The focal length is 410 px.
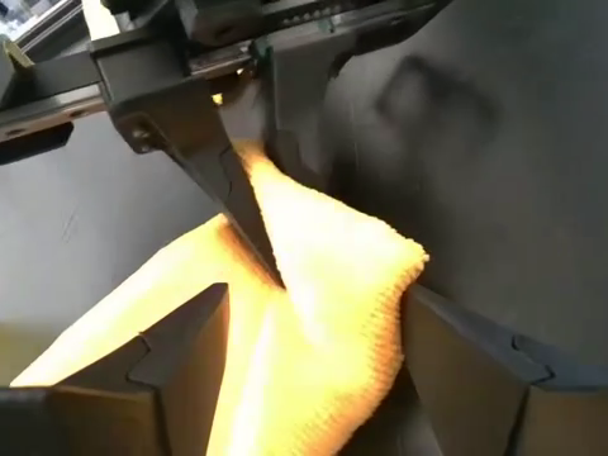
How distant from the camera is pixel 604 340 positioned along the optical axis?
110 millimetres

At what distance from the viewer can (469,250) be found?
0.14 m

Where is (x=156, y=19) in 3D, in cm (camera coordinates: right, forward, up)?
(-4.6, 12.5, 6.5)

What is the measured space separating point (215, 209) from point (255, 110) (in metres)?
0.07

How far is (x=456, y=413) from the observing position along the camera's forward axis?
79mm

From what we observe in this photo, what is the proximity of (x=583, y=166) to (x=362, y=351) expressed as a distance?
0.09 meters

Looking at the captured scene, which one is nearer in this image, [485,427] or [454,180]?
[485,427]

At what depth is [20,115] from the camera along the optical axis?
0.12m

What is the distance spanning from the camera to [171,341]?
70 millimetres

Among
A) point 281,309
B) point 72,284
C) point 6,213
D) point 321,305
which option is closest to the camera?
point 321,305

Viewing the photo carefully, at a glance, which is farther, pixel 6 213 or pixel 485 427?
pixel 6 213

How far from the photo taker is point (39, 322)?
22.7cm

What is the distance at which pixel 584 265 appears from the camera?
0.12m

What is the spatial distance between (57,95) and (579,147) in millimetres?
171

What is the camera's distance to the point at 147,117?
0.410 ft

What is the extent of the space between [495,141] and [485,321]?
3.63 inches

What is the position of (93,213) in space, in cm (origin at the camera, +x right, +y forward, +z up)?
(-13.8, 25.9, 1.0)

